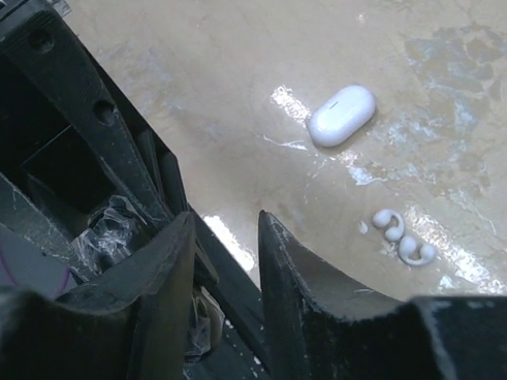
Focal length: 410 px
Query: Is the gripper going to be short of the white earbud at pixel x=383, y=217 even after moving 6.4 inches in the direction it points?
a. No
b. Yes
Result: a
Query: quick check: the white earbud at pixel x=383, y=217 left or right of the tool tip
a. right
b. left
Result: a
